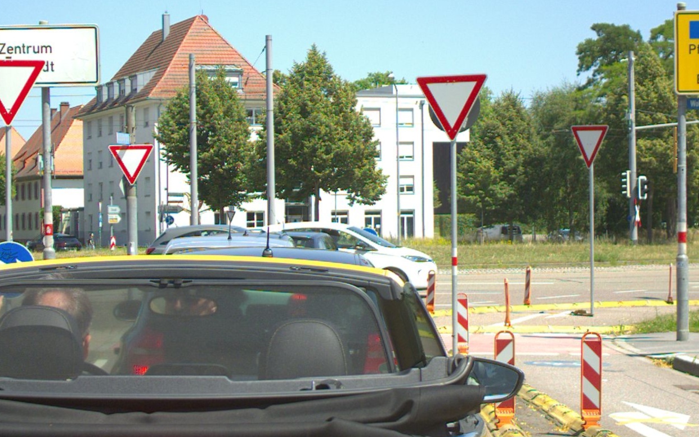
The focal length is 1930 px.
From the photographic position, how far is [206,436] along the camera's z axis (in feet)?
11.8

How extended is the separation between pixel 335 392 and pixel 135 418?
0.93 meters

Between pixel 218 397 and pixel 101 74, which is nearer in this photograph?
pixel 218 397

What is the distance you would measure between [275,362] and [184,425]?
90 centimetres

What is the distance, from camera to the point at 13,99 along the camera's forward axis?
21.3 m

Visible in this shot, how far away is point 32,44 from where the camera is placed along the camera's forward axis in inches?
996

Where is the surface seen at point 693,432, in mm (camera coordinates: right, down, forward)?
(2673, 1654, 15080)

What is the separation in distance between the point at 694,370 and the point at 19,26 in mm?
9904

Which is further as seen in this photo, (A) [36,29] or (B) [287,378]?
(A) [36,29]

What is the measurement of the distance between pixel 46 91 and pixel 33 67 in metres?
0.30

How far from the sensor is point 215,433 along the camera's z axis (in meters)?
3.71

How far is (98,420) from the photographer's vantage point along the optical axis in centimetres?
376

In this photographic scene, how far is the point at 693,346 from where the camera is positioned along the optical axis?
2512 centimetres

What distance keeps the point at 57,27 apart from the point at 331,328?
2126cm

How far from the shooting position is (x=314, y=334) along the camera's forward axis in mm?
4618

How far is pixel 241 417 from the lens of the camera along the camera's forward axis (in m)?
3.83

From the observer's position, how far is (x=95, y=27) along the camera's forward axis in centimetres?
2543

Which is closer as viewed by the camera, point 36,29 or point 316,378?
point 316,378

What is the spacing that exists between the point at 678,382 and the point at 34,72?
7.70 meters

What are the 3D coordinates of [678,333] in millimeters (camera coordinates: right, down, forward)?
(4675, 1626, 27577)

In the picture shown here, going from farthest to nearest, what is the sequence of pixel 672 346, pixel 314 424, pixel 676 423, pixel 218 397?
pixel 672 346 → pixel 676 423 → pixel 218 397 → pixel 314 424

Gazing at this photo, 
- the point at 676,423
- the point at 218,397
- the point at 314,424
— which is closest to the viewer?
the point at 314,424

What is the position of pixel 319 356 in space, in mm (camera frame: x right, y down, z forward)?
(-70, 327, 4613)
